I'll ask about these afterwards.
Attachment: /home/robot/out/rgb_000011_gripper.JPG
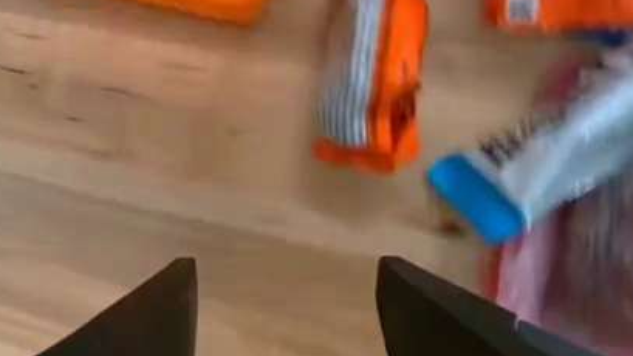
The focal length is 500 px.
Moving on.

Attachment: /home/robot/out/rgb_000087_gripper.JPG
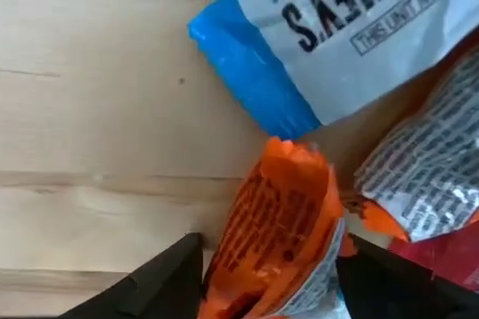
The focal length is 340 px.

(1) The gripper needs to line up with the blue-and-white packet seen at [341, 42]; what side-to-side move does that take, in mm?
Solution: 6 right
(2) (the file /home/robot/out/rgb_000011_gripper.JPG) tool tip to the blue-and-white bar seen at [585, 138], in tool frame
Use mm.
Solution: 82 right, 21 up, 38 forward
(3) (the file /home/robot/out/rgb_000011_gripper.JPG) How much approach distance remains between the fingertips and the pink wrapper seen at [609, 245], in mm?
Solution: 40
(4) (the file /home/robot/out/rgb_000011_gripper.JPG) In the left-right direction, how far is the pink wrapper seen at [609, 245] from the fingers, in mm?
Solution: 98 right
